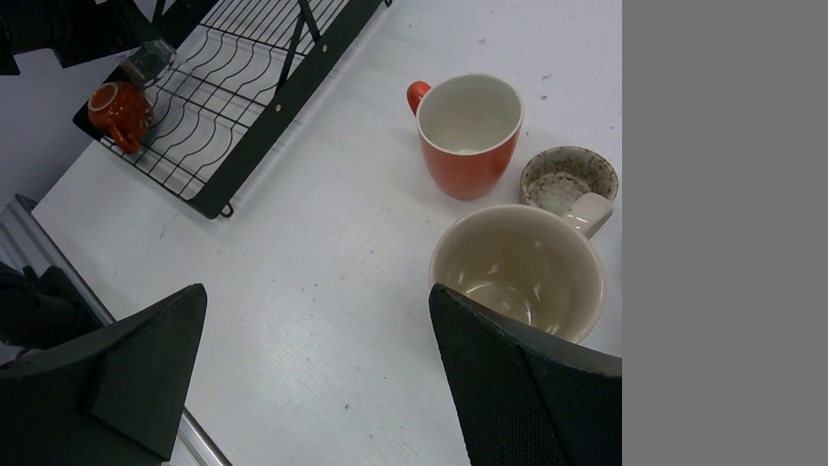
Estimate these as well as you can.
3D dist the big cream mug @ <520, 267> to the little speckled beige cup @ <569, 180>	13.5 cm
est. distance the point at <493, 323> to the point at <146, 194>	53.6 cm
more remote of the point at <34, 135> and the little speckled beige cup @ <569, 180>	the point at <34, 135>
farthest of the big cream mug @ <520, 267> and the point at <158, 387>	the big cream mug @ <520, 267>
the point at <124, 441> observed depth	8.8 cm
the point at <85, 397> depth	7.3 cm
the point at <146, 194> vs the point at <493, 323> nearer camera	the point at <493, 323>
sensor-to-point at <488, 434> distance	9.7 cm
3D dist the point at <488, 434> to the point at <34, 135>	74.3 cm
